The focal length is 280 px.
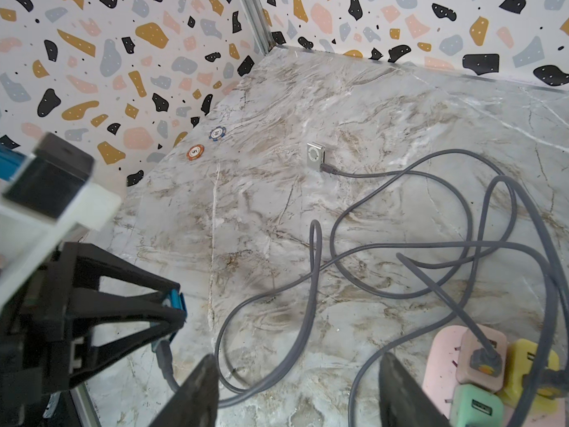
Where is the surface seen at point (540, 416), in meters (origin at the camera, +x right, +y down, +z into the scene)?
(0.200, 0.147, 0.207)

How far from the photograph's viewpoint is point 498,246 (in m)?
0.302

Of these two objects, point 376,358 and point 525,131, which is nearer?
point 376,358

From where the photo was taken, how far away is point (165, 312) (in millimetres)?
213

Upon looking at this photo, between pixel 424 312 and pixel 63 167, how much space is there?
1.080 feet

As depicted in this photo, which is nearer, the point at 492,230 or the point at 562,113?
the point at 492,230

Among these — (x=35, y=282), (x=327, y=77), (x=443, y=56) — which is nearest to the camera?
(x=35, y=282)

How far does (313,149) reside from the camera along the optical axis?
0.435 meters

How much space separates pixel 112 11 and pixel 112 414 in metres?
0.625

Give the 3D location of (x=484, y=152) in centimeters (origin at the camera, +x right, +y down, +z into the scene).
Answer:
(27.8, -7.9, 36.9)

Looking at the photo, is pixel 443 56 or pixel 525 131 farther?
pixel 443 56

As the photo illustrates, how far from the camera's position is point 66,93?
0.539m

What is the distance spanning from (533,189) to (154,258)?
0.554m

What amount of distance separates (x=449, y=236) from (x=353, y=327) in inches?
6.15

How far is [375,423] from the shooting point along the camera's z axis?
0.265 meters

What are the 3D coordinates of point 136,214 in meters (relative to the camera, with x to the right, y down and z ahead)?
(-0.287, 0.001, 0.558)

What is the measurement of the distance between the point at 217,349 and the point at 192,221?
21.5cm

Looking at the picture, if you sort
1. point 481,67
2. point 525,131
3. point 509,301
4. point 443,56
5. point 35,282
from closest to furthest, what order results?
point 35,282
point 509,301
point 525,131
point 481,67
point 443,56

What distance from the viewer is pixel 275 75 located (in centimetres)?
65.1

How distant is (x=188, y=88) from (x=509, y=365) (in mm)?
739

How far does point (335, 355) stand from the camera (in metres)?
0.307

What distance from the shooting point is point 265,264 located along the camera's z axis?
399 mm

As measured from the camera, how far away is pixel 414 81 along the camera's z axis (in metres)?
0.486
